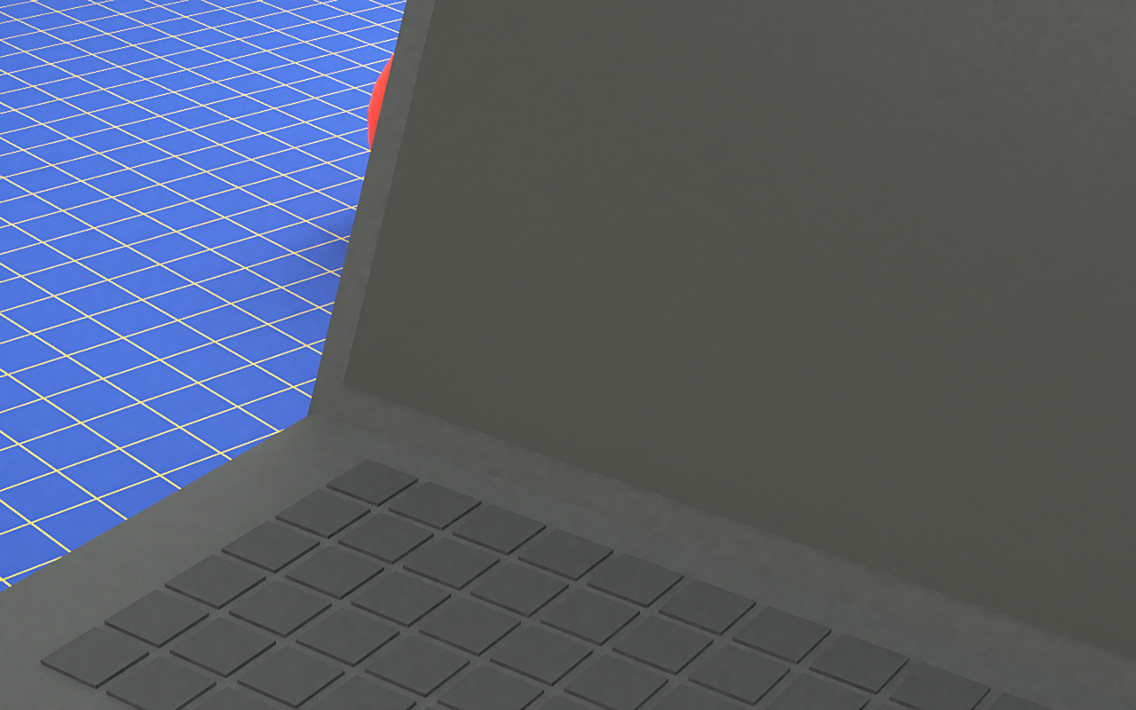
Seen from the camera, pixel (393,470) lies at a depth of 54.8 cm.
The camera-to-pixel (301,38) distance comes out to 89.5 cm.
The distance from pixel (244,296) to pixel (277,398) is 6.8 cm.
